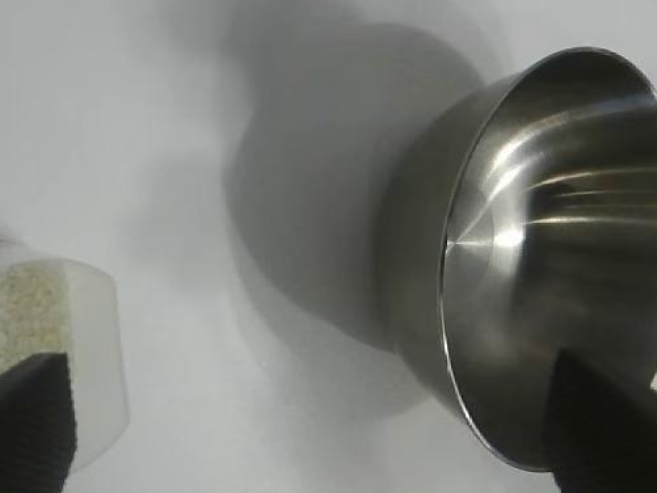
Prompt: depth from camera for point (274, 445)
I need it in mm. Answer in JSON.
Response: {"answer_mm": 369}

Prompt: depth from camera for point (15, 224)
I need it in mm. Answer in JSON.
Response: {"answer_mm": 278}

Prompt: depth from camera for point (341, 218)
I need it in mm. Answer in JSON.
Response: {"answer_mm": 374}

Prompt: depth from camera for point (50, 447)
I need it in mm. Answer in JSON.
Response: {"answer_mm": 112}

